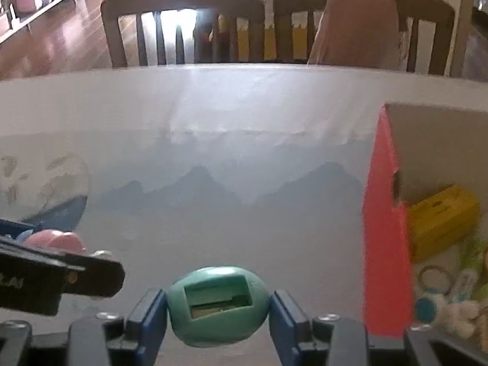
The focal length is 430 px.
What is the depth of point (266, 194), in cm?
39.7
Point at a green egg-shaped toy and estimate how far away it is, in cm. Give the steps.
Location: (216, 305)
Endpoints: (215, 267), (223, 345)
Size in pixels = sqrt((223 - 215)^2 + (345 - 267)^2) = 78 px
Actual size ≈ 2.5 cm
Depth = focal length * actual size / size in pixels = 430 * 2.5 / 78 = 13.8 cm
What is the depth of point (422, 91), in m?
0.531
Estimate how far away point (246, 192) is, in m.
0.401
